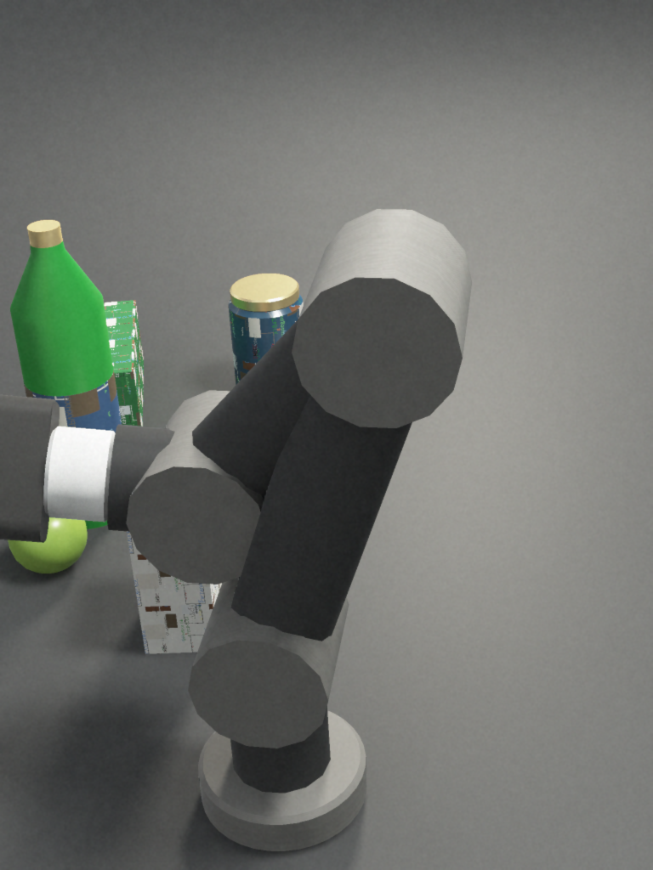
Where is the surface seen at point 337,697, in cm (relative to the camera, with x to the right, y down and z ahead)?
(1.0, 22.0, 107.5)

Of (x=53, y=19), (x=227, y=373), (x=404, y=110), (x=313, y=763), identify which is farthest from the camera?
(x=53, y=19)

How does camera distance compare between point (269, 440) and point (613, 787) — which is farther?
point (613, 787)

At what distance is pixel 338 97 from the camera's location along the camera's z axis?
103.32 inches

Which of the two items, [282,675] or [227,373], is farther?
[227,373]

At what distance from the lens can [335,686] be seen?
42.81 inches

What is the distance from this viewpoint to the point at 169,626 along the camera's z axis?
1.120m

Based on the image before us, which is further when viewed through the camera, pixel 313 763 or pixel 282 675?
pixel 313 763

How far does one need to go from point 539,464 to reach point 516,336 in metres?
0.311

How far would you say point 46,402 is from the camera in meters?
0.883

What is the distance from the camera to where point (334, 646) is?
899mm

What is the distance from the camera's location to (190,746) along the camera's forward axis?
1.035m

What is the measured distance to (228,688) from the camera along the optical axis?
34.37 inches

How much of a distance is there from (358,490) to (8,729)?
0.439 meters

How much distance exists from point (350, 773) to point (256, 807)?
7.5 cm

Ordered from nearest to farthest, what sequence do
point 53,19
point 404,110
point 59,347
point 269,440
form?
point 269,440 → point 59,347 → point 404,110 → point 53,19

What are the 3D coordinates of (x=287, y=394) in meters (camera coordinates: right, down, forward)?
(-0.024, -0.025, 0.789)

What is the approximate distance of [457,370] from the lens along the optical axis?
28.52 inches

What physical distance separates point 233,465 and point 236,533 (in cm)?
5.3

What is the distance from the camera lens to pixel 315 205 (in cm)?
209.0

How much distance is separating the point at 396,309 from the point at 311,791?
404 millimetres

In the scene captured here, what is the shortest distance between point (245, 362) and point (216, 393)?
0.562 meters

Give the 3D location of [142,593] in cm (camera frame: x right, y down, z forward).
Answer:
(-15.8, 13.6, 110.1)
